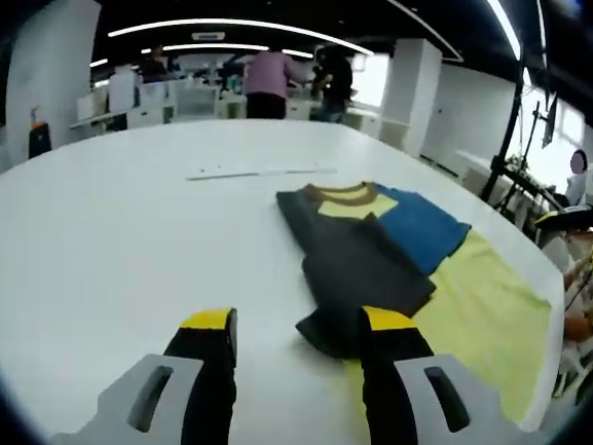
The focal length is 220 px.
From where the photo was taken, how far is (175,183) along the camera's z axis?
0.311 meters

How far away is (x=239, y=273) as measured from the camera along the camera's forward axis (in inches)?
7.47

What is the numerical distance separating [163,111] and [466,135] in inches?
204.94

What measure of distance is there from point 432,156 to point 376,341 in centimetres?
538.3

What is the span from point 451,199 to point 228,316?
1.764 ft

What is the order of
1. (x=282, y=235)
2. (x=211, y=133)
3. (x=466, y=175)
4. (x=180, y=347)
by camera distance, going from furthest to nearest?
1. (x=466, y=175)
2. (x=211, y=133)
3. (x=282, y=235)
4. (x=180, y=347)

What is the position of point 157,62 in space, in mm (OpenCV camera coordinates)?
(-1937, -2211, 1941)

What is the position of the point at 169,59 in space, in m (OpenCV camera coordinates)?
(-2.200, -2.788, 2.467)

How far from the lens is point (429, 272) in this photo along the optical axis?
210 mm

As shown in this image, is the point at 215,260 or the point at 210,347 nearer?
the point at 210,347

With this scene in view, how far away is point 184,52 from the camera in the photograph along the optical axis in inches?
157.83

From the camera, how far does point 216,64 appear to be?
15.043ft

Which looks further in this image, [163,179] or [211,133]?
[211,133]

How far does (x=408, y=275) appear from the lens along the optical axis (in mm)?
199

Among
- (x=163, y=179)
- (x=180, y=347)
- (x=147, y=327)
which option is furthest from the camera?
(x=163, y=179)

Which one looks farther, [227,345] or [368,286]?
[368,286]

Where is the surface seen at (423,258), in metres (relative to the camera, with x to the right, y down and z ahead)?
(0.153, 0.044, 0.228)

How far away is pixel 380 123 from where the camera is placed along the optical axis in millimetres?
2815

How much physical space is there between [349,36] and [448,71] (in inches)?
101.73

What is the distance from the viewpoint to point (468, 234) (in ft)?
0.911

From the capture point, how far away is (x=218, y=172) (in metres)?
0.363

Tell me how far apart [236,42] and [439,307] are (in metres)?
6.816

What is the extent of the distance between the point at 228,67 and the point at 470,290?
6427mm
